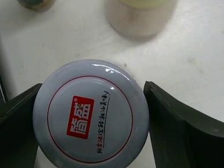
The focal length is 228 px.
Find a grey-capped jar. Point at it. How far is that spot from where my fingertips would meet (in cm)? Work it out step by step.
Where the fingertips would meet: pixel (95, 88), depth ≈ 14.9 cm
Grey-capped jar: pixel (90, 127), depth ≈ 11.5 cm
Ahead = object depth - fingertip depth = 11.5 - 14.9 = -3.4 cm
Right of the fingertips ≈ -0.1 cm
Down from the fingertips ≈ 1.6 cm
Straight-line distance = sqrt(ahead^2 + right^2 + down^2) = sqrt((-3.4)^2 + (-0.1)^2 + 1.6^2) = 3.8 cm
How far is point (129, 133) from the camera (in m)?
0.114
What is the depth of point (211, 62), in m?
0.209
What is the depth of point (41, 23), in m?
0.228
